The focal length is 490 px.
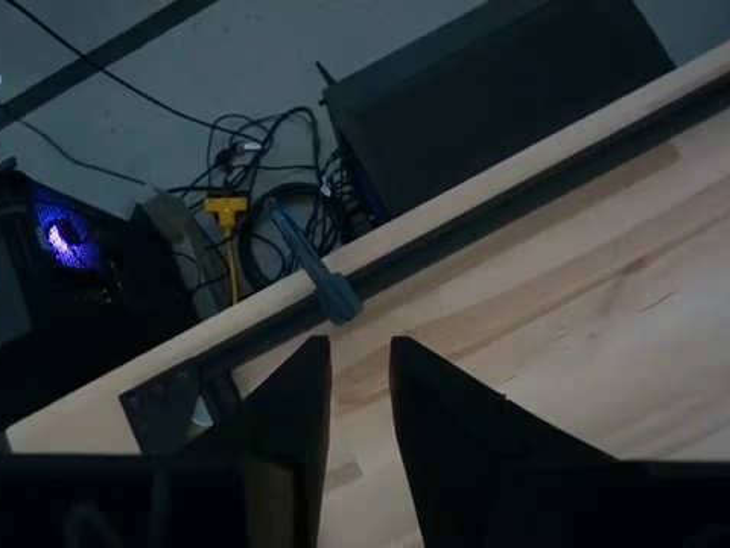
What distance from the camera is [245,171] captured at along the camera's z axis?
1.28m

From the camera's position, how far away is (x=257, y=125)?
4.265ft

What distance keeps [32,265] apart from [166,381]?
38.6 cm

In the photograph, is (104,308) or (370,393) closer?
(370,393)

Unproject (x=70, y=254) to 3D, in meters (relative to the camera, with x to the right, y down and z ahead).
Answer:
(-0.447, -0.029, 0.708)

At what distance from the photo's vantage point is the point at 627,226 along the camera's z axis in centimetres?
35.4

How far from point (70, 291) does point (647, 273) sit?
674mm

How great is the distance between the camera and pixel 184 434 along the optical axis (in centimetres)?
33.2

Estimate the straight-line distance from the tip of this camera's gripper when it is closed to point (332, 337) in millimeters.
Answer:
250

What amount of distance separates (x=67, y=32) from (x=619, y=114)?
5.282 feet

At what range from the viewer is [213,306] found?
1.09m

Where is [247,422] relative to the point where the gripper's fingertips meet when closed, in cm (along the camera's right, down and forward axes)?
(-1.6, 0.0, -4.5)

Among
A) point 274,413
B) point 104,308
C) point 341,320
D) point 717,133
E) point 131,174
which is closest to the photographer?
point 274,413

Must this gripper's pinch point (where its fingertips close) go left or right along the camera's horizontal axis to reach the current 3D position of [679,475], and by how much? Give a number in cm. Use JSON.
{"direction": "right", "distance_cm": 2.2}

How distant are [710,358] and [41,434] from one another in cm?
48.3

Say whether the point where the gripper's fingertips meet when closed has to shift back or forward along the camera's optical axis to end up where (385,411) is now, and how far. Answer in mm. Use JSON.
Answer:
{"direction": "forward", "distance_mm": 238}

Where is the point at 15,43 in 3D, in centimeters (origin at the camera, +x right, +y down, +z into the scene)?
(-106.8, -70.7, 140.8)

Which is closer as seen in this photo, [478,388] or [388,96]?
[478,388]

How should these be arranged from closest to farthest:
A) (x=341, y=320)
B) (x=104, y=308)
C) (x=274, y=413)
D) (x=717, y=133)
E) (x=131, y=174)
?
(x=274, y=413), (x=341, y=320), (x=717, y=133), (x=104, y=308), (x=131, y=174)

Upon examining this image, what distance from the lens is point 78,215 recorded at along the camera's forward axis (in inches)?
30.50

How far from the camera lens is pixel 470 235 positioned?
35.5cm

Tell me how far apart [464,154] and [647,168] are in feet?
1.29

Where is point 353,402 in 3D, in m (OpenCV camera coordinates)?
(-0.009, 0.091, 0.350)

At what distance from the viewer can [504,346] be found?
1.143 ft

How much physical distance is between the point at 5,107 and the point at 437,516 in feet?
5.86

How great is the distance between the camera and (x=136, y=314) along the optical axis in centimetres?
80.1

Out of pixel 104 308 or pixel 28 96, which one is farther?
pixel 28 96
